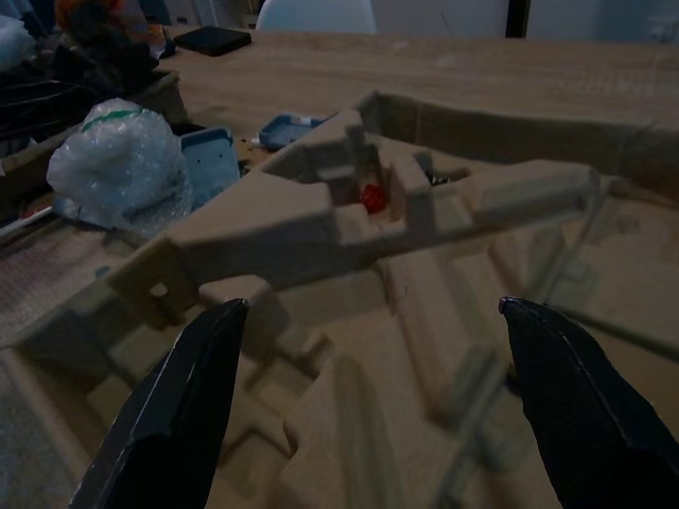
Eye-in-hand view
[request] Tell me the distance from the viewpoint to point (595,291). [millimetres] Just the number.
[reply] 188
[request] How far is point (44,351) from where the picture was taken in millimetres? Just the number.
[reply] 193
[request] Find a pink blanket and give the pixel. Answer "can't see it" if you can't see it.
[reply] can't see it
